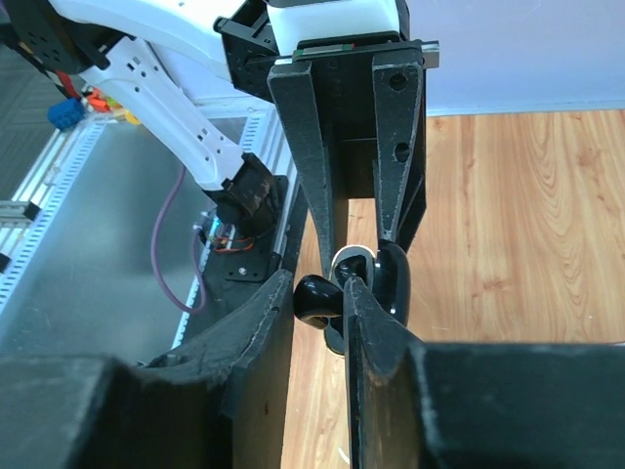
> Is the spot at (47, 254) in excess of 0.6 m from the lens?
Yes
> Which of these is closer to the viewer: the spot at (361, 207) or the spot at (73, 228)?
The spot at (361, 207)
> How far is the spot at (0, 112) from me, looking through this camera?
2.665 m
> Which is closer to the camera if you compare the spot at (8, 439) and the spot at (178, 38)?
The spot at (8, 439)
